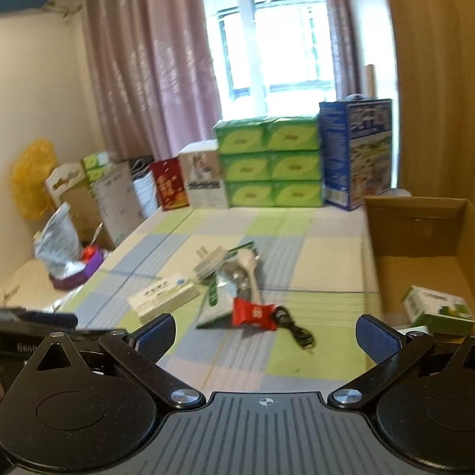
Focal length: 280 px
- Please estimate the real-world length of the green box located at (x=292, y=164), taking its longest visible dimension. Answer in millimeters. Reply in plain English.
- Physically, the green box located at (x=292, y=164) is about 127 millimeters in length.
